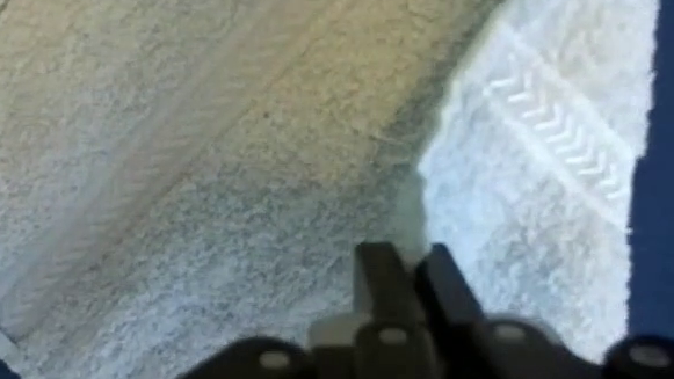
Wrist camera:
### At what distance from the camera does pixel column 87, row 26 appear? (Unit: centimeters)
21 centimetres.

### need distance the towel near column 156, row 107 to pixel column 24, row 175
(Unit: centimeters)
About 4 centimetres.

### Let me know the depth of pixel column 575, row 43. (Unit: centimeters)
21 centimetres.

